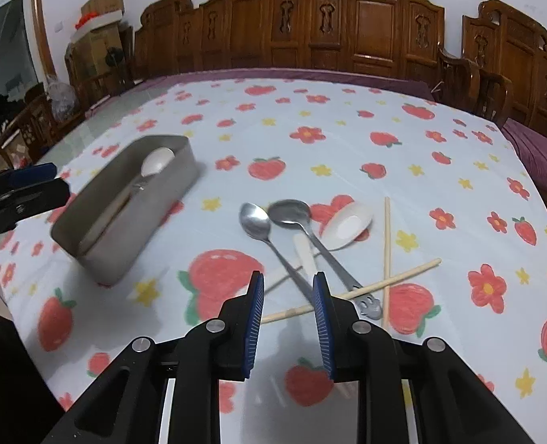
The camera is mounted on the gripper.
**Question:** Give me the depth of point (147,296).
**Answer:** 8.2 inches

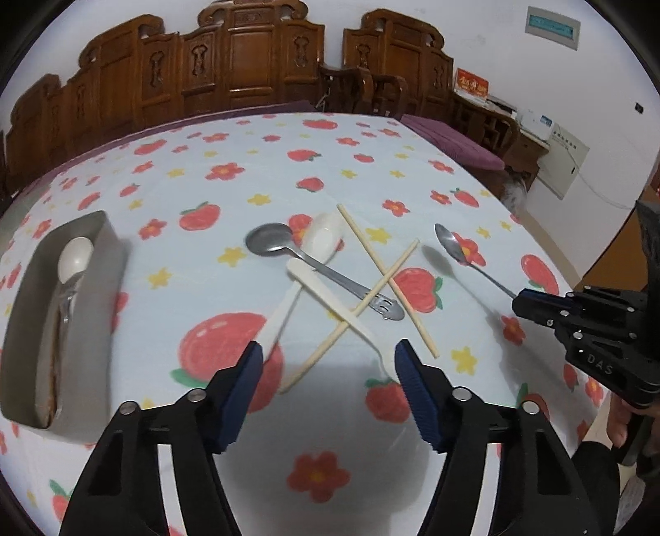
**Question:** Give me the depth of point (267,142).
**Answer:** 15.5 inches

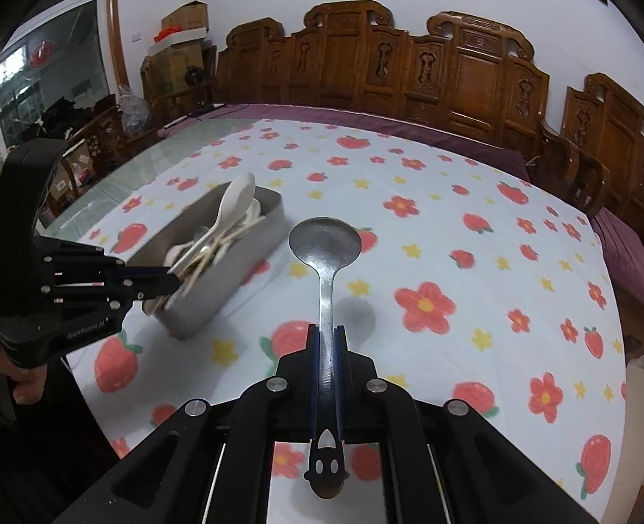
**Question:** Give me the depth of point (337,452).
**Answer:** 2.9 inches

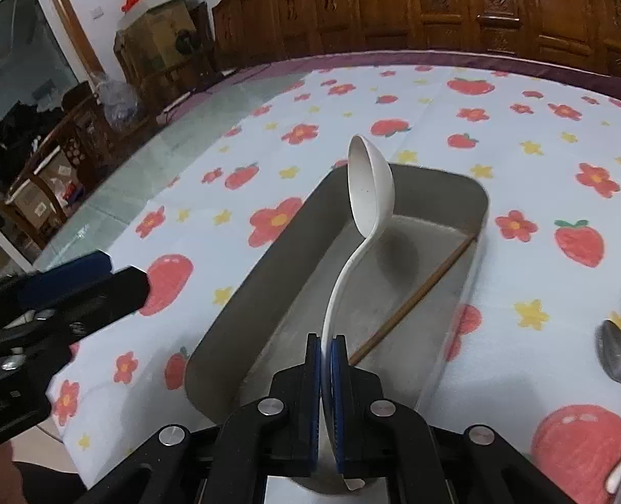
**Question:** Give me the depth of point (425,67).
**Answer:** 20.2 inches

